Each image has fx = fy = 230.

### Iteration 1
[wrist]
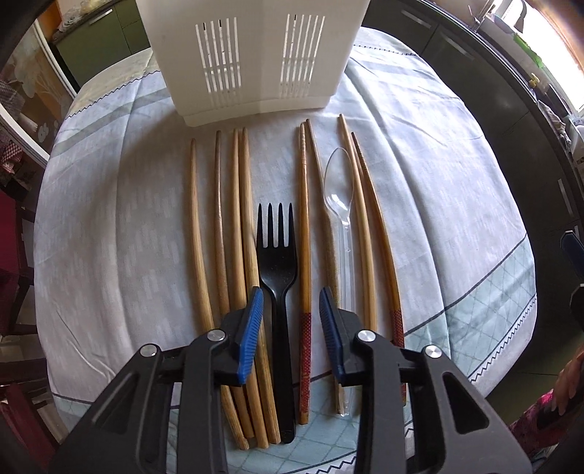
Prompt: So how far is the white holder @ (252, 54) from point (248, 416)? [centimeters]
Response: about 23.4 cm

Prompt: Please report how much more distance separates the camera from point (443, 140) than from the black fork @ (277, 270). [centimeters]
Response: about 5.0 cm

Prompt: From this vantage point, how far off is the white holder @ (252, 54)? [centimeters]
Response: about 10.7 cm


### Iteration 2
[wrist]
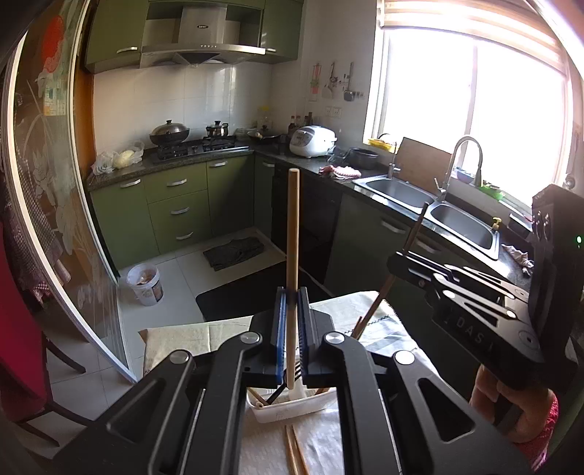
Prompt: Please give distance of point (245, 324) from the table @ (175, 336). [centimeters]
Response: about 16.2 cm

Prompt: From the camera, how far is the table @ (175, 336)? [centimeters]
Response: about 41.2 cm

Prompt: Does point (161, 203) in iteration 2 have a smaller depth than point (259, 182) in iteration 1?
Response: no

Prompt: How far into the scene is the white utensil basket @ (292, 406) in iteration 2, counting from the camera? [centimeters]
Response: about 21.9 cm


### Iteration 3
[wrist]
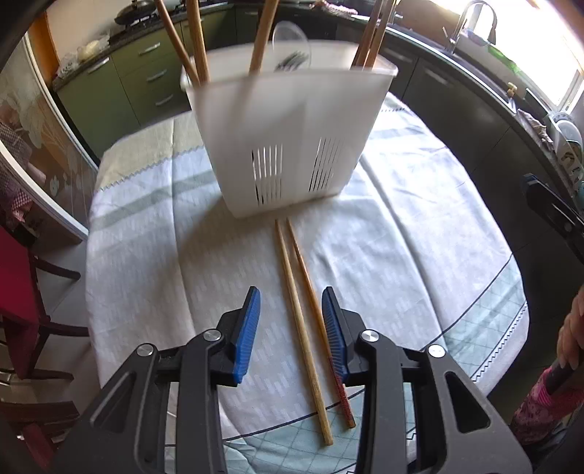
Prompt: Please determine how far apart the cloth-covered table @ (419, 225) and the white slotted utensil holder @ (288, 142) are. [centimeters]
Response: about 19.0 cm

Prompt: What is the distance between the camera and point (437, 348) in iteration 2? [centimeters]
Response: about 83.0 cm

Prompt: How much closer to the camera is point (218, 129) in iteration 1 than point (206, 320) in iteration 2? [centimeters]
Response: 107.7 cm

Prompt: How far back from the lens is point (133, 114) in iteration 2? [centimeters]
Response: about 128.4 cm

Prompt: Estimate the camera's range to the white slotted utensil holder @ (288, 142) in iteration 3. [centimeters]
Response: about 15.2 cm

